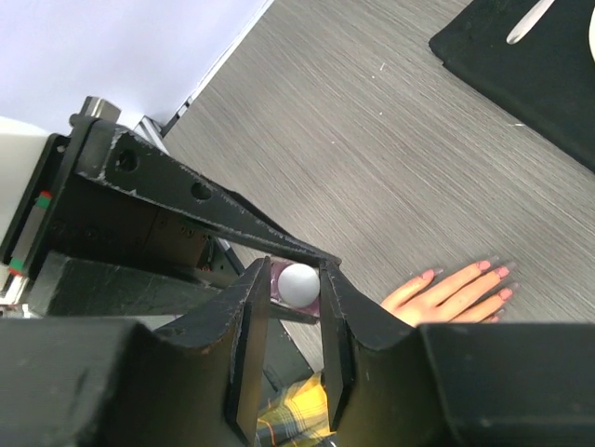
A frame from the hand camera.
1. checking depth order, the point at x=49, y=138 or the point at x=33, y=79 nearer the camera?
The point at x=49, y=138
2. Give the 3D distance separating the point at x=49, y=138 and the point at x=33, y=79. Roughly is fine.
Approx. 54 cm
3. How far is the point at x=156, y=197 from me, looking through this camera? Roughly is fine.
Approx. 14 cm
